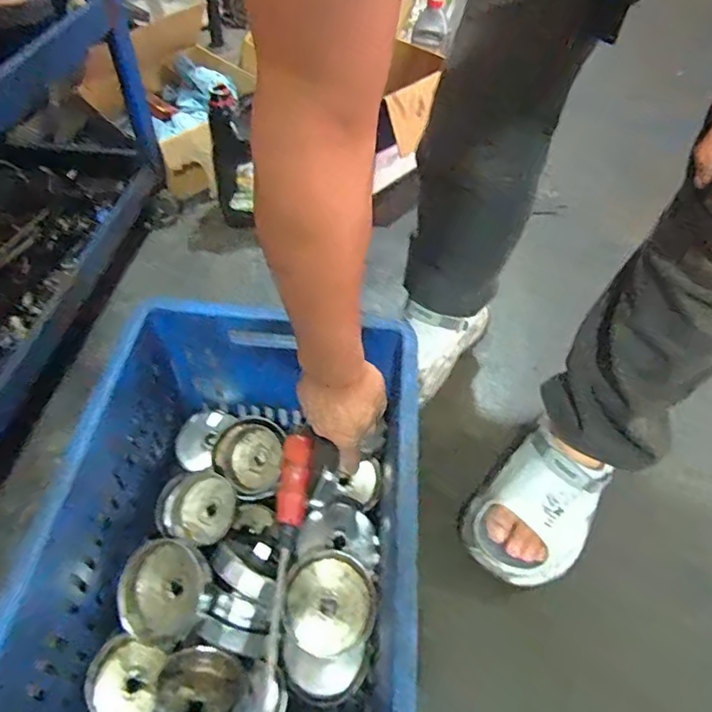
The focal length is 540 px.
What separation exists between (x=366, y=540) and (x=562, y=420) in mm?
284

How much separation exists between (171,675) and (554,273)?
33.13 inches

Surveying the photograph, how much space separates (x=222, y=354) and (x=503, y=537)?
0.418m

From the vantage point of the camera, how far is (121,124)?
1.171 m

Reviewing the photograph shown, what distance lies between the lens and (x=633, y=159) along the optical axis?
950 millimetres

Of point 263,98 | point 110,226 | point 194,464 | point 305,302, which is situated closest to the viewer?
point 263,98

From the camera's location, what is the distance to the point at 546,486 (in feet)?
2.360

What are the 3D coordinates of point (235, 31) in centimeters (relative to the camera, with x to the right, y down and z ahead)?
(-37.0, -100.1, 153.2)

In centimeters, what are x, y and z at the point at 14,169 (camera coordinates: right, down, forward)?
(-70.9, -38.7, 105.0)

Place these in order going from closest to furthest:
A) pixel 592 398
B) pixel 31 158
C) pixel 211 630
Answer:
pixel 211 630, pixel 592 398, pixel 31 158

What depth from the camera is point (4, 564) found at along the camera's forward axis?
765 mm

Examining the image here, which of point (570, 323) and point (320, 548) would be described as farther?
point (570, 323)

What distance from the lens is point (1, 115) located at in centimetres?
62.2

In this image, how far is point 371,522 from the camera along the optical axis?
26.77 inches

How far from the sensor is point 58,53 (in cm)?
68.1

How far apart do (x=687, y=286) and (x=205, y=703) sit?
2.066 ft

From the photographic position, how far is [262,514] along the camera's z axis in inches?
28.08

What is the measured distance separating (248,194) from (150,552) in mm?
665

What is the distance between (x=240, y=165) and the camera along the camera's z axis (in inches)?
38.30

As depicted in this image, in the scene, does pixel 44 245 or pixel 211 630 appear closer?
pixel 211 630

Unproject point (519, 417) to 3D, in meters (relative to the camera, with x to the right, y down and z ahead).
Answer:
(0.281, 0.099, 0.975)

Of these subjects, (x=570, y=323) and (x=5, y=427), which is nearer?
(x=5, y=427)

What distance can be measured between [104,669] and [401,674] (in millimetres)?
342
